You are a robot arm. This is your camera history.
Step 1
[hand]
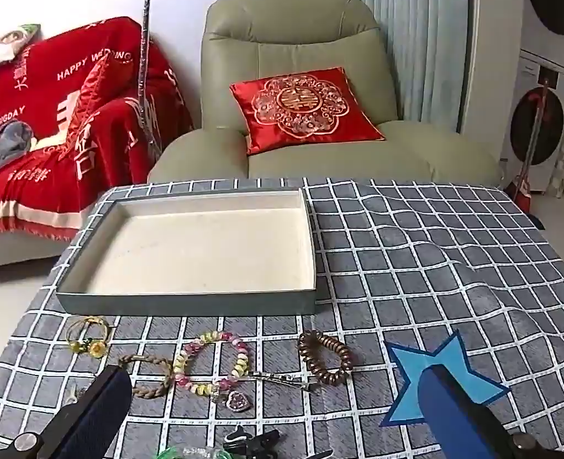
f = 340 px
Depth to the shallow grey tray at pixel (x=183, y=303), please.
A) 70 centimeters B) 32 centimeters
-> B) 32 centimeters
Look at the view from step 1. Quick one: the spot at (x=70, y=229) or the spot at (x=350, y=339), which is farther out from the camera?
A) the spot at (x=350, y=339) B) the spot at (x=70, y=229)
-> B) the spot at (x=70, y=229)
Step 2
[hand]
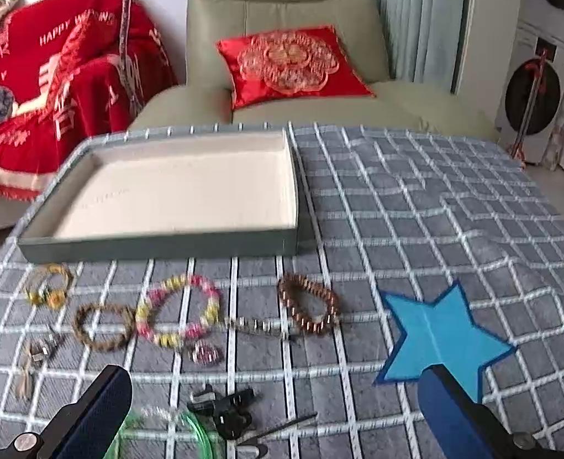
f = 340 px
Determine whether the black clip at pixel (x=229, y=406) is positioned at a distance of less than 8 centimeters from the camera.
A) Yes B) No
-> B) No
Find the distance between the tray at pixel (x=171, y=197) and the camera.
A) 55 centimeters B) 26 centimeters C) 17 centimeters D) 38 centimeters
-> D) 38 centimeters
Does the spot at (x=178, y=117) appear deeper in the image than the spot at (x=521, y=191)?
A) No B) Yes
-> B) Yes
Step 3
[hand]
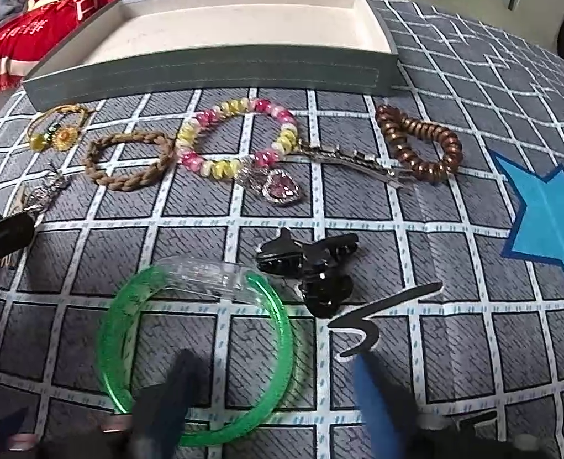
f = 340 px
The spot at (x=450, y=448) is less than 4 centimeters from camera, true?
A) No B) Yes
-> A) No
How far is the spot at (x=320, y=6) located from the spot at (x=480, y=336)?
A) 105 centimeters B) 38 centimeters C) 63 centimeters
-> B) 38 centimeters
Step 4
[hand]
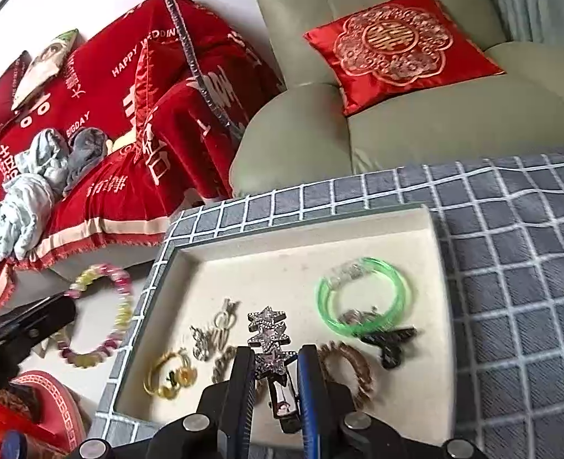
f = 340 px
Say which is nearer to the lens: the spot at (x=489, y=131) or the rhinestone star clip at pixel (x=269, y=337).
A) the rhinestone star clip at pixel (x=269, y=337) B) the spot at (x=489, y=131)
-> A) the rhinestone star clip at pixel (x=269, y=337)
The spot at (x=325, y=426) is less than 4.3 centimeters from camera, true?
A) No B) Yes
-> A) No
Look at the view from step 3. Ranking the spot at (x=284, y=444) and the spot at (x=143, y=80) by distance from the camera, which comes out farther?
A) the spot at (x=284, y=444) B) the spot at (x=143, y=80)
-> B) the spot at (x=143, y=80)
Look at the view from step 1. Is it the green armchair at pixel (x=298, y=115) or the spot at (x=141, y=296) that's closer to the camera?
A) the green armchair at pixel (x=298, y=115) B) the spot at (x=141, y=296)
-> B) the spot at (x=141, y=296)
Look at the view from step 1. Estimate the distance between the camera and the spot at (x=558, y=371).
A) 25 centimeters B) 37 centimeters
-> A) 25 centimeters
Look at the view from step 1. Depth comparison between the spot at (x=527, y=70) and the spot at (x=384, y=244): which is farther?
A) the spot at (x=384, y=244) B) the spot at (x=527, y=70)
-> B) the spot at (x=527, y=70)
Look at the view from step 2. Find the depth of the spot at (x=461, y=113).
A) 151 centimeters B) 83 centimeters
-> B) 83 centimeters
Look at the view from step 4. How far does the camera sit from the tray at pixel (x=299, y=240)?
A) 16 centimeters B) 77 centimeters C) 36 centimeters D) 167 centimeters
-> C) 36 centimeters
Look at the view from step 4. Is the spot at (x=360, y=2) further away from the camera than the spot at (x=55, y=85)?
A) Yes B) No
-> B) No
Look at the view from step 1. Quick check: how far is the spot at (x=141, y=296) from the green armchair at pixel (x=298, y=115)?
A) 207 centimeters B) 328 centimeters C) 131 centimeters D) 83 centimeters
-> D) 83 centimeters
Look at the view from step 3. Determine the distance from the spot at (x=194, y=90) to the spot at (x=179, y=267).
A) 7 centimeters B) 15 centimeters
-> B) 15 centimeters
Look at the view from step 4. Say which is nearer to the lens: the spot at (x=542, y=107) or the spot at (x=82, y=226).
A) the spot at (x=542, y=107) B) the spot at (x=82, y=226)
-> A) the spot at (x=542, y=107)
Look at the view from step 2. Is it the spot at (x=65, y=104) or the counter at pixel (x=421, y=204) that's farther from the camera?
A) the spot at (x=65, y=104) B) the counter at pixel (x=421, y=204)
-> A) the spot at (x=65, y=104)
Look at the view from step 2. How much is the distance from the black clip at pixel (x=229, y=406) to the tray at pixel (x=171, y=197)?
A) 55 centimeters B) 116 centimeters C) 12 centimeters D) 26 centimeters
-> D) 26 centimeters
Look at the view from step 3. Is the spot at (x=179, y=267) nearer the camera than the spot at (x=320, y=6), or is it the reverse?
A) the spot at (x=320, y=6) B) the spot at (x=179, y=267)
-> B) the spot at (x=179, y=267)
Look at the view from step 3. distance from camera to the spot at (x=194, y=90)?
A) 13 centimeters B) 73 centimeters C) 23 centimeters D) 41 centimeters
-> C) 23 centimeters
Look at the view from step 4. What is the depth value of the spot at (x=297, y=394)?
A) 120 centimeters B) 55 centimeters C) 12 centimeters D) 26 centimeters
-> C) 12 centimeters
